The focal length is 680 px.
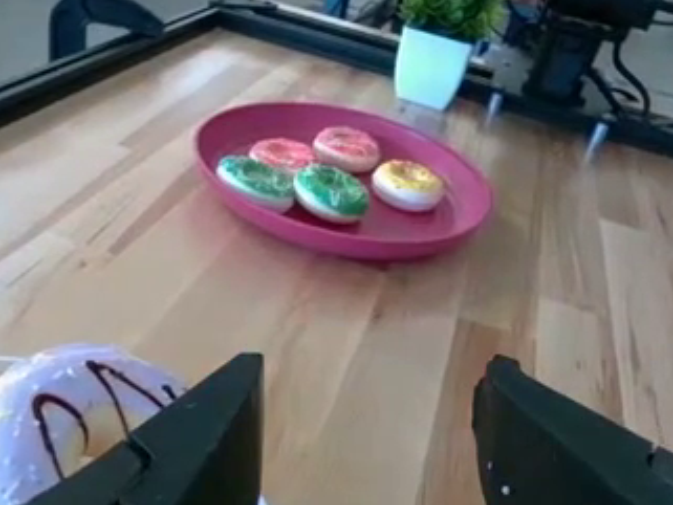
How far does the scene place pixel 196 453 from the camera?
0.070 metres

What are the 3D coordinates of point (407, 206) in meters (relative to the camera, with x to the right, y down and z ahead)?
(0.047, -0.030, 0.454)

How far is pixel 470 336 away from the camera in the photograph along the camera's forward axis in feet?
1.176

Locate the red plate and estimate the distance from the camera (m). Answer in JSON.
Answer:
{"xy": [462, 214], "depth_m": 0.456}

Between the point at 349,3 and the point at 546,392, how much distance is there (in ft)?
6.420

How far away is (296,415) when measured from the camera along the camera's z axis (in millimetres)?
284

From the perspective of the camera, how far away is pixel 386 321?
35.4 centimetres

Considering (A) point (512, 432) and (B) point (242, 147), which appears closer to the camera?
(A) point (512, 432)

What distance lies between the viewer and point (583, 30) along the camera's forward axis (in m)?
0.656

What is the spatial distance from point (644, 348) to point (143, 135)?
358 mm

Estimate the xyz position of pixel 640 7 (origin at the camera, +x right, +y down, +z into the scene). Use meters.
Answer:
(0.277, -0.224, 0.631)

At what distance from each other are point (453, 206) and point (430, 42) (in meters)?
0.233

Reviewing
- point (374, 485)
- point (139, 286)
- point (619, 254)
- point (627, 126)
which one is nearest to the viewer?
point (374, 485)

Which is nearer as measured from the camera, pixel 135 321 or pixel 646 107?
pixel 135 321

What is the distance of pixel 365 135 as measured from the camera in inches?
20.34

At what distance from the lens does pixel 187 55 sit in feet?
2.188

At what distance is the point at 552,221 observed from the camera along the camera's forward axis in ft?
1.661

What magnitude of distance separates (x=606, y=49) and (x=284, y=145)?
47.3 centimetres
